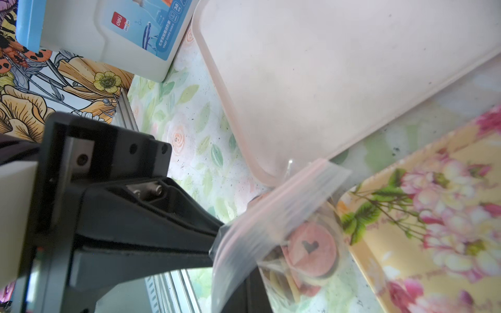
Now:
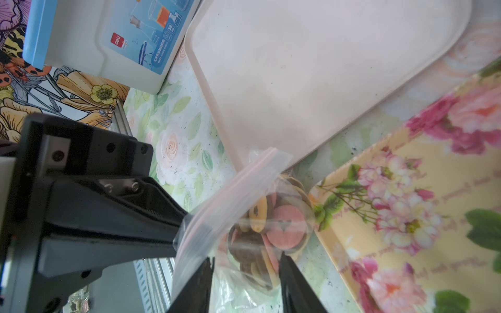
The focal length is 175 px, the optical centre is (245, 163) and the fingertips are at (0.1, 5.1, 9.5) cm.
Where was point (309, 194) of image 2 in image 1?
[339, 202]
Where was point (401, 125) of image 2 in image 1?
[469, 122]
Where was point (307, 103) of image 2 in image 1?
[337, 93]
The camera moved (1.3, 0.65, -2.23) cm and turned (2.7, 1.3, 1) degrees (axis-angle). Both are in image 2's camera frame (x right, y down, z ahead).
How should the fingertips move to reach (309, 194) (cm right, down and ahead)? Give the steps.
Same point in image 1: (339, 202)
Lens distortion: small
Corrected for the turn = (339, 202) rotated by (-2.7, -1.3, -1) degrees = (336, 209)
Parallax in x = 336 - 309 = 27 px
Pixels from centre = 336 - 245 = 91 px
Depth = (focal length · move right - pixels from centre · move ahead) / parallax = (175 · 1.3 - 91 · (-2.23)) / 27 = (227.5 - (-202.93)) / 27 = 430.43 / 27 = 15.9 cm
Right of the camera = (x - centre x) · depth / focal length = (309 - 245) · 15.9 / 175 = 5.8 cm
Down from the camera = (y - centre y) · depth / focal length = (194 - 163) · 15.9 / 175 = 2.8 cm
From the fingertips = (right, down, depth) - fingertips = (5.8, 2.8, 15.9) - (0.1, 5.1, 9.5) = (5.7, -2.3, 6.4) cm
Between the fingers? no
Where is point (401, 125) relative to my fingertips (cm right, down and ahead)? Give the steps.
Same point in image 1: (469, 122)
Lens distortion: small
Corrected for the turn = (469, 122) rotated by (-2.7, -1.3, -1) degrees = (456, 128)
Parallax in x = 456 - 401 = 55 px
Pixels from centre = 456 - 245 = 211 px
Depth = (focal length · move right - pixels from centre · move ahead) / parallax = (175 · 1.3 - 211 · (-2.23)) / 55 = (227.5 - (-470.53)) / 55 = 698.03 / 55 = 12.7 cm
Right of the camera ≈ 11.3 cm
Down from the camera ≈ -2.6 cm
From the fingertips = (right, down, depth) - fingertips = (11.3, -2.6, 12.7) - (0.1, 5.1, 9.5) = (11.2, -7.7, 3.2) cm
Between the fingers? no
